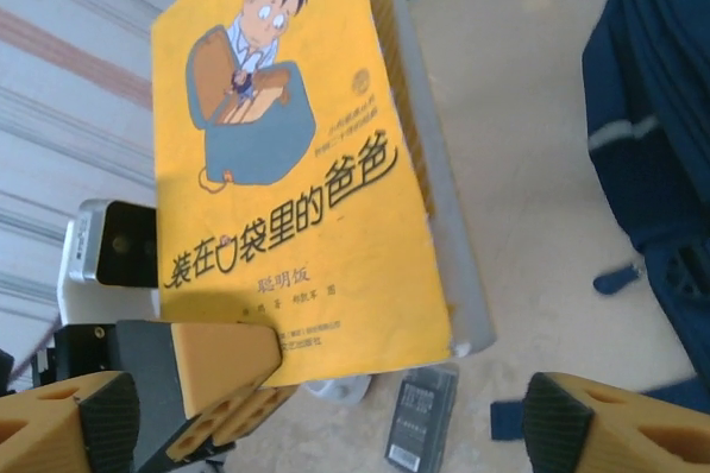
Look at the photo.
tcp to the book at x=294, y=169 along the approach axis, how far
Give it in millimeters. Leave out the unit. 107
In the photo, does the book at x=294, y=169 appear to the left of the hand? yes
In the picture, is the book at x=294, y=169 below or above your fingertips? above
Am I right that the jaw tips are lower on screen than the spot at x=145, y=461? no
